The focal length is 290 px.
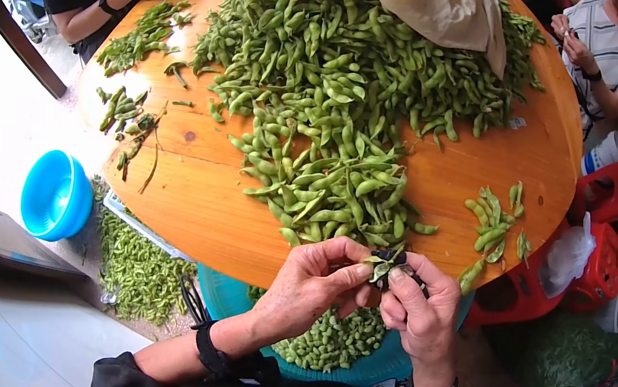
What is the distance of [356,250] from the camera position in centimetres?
27.4

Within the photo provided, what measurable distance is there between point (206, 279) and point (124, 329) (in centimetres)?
88.5

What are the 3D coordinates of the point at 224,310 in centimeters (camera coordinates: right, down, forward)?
(-11.8, 16.4, 36.6)

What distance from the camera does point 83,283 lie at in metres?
0.914

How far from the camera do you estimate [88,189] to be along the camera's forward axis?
962 millimetres

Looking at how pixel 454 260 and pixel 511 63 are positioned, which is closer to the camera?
pixel 454 260

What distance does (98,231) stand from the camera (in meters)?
1.015

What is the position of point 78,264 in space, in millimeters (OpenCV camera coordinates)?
(-1019, 332, 945)

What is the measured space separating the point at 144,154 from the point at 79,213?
3.007 ft

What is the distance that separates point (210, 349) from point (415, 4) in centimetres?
46.0

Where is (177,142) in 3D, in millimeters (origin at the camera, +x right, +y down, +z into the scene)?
(-187, -72, 374)

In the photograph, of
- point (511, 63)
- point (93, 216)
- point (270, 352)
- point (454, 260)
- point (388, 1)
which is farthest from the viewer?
point (93, 216)

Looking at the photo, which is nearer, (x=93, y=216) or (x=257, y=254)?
(x=257, y=254)

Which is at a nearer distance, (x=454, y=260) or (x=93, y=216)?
(x=454, y=260)

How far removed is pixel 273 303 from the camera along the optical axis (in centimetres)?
24.0

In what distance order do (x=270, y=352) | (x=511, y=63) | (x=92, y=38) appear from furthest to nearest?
1. (x=92, y=38)
2. (x=511, y=63)
3. (x=270, y=352)

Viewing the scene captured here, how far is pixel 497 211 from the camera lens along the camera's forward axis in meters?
0.348

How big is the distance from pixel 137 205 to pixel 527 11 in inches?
46.02

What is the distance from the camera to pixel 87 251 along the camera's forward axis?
977 mm

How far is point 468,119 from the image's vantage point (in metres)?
0.403

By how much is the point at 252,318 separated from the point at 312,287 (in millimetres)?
64

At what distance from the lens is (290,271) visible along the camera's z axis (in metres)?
0.254

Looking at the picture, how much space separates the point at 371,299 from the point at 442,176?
20.8cm
